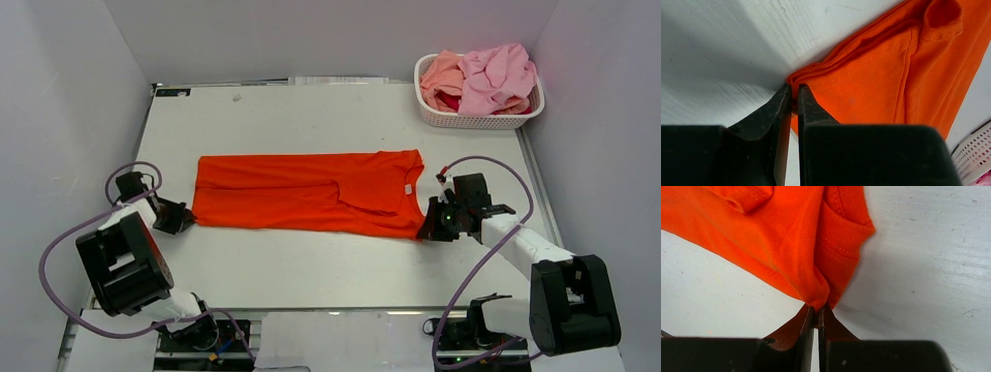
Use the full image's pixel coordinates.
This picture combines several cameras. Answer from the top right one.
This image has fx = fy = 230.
**Question:** left/right distance from the fingertips to the layered hem near (813, 79)
[centimetres]
**Answer:** Right: 1.2 centimetres

